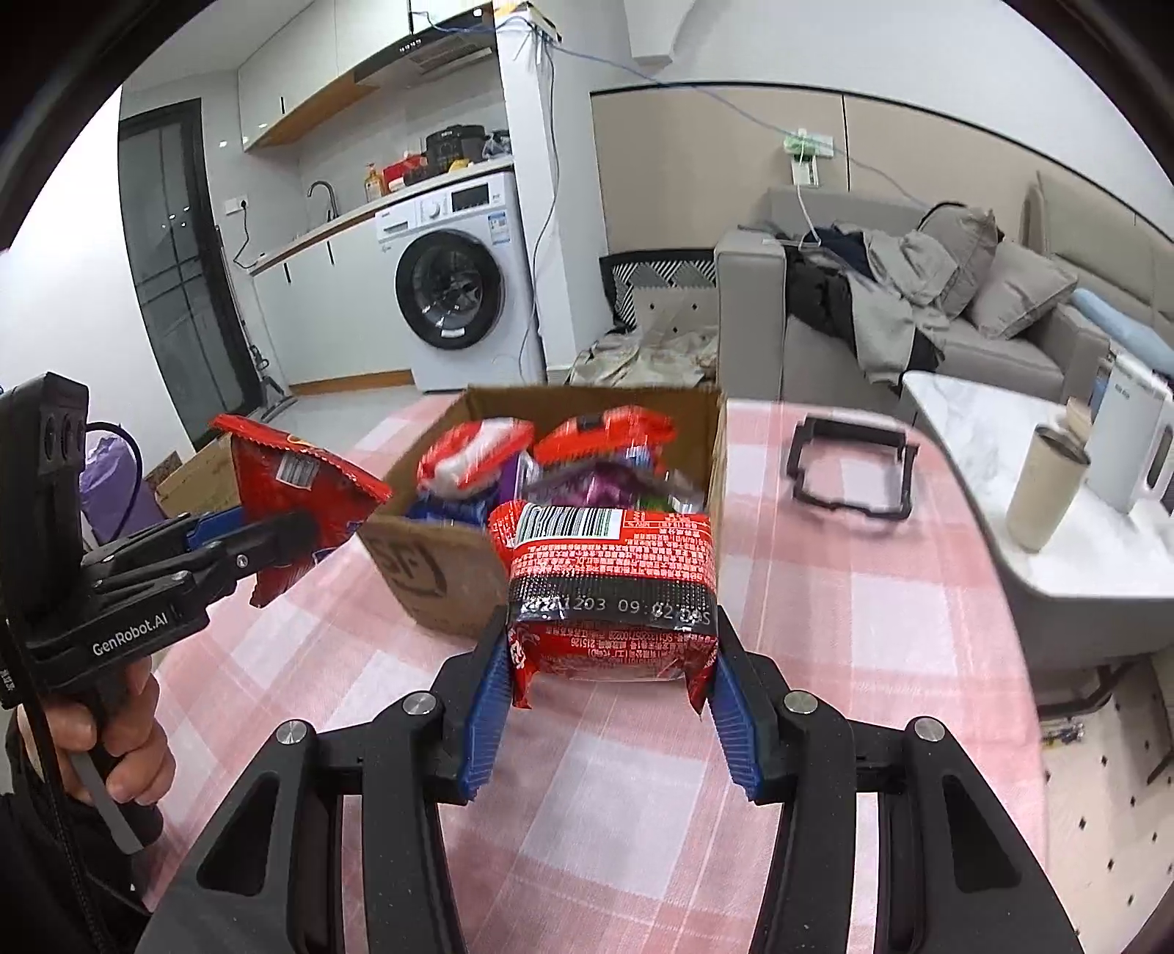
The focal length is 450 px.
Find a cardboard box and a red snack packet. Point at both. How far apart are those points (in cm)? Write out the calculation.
Cardboard box: pixel (446, 574), depth ≈ 24.9 cm
Red snack packet: pixel (609, 591), depth ≈ 9.6 cm
Gap in the image plane ≈ 9.6 cm
Depth gap = 24.9 − 9.6 = 15.3 cm
Straight-line distance = √(gap in the image plane² + depth gap²) = √(9.6² + 15.3²) = 18.1 cm
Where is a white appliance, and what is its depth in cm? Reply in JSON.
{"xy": [454, 246], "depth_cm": 145.7}
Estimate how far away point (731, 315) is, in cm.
125.3
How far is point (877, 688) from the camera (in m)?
0.231
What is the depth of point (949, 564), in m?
0.292
